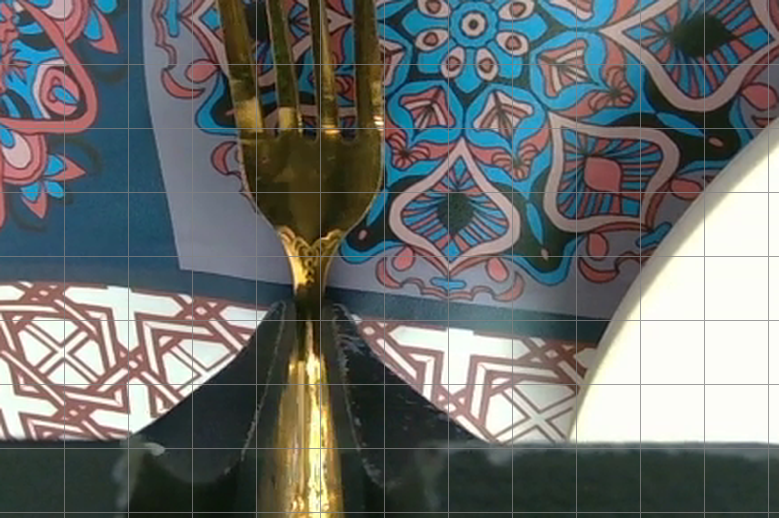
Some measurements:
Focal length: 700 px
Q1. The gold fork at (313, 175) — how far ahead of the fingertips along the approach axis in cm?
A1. 0.9cm.

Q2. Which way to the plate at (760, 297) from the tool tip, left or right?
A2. Right.

